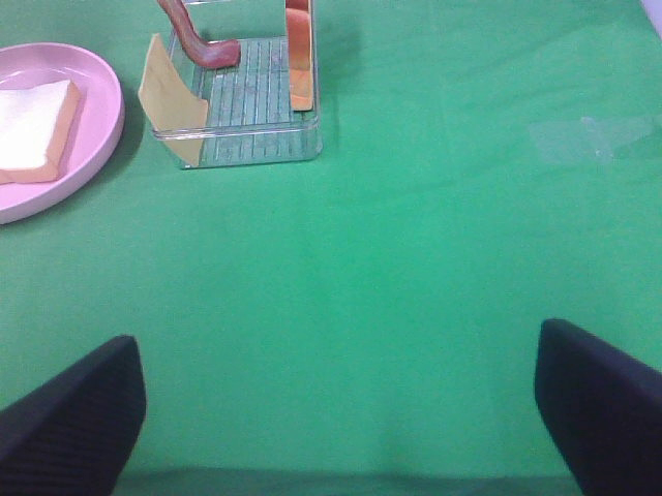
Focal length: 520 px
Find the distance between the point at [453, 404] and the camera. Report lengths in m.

0.318

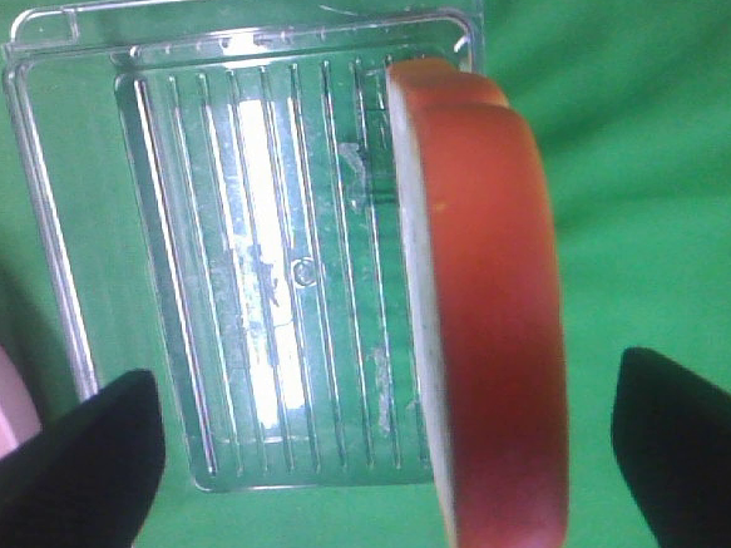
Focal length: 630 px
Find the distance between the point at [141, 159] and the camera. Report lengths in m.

0.233

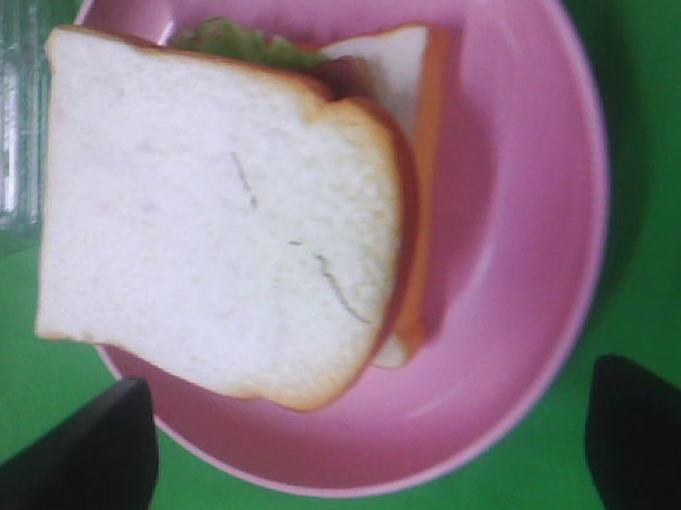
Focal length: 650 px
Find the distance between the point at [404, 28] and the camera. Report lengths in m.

0.196

